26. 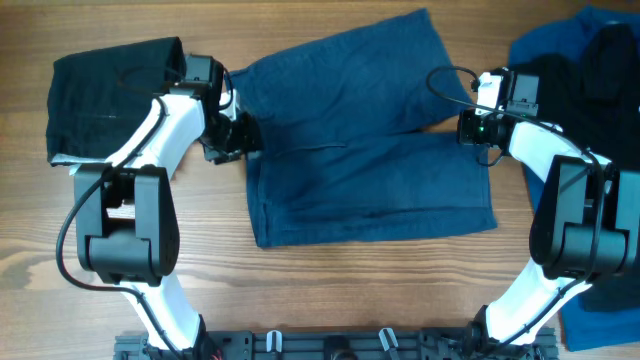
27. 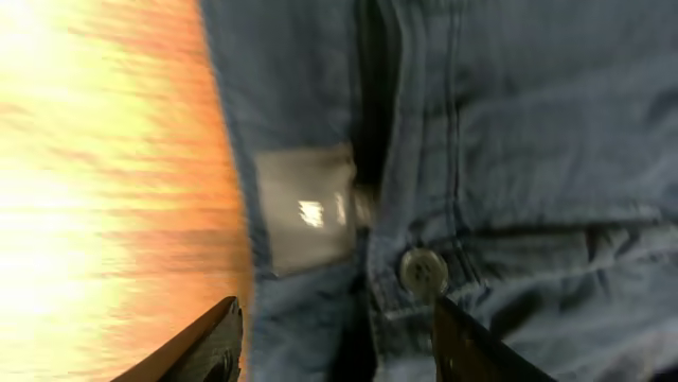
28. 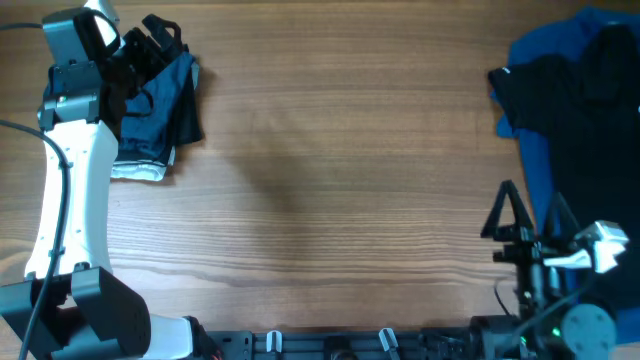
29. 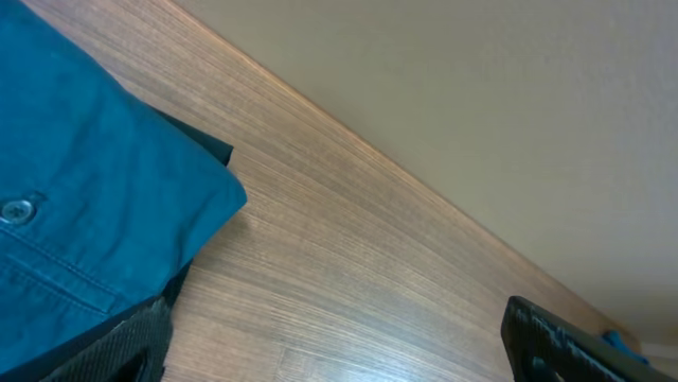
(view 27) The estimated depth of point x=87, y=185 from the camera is 9.3 cm.
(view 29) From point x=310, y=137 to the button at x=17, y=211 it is 29.4 cm.
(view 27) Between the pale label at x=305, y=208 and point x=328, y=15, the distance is 5.8 cm.
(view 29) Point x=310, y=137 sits 43.3 cm from the camera.
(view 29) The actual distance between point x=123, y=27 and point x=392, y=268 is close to 40.3 cm.
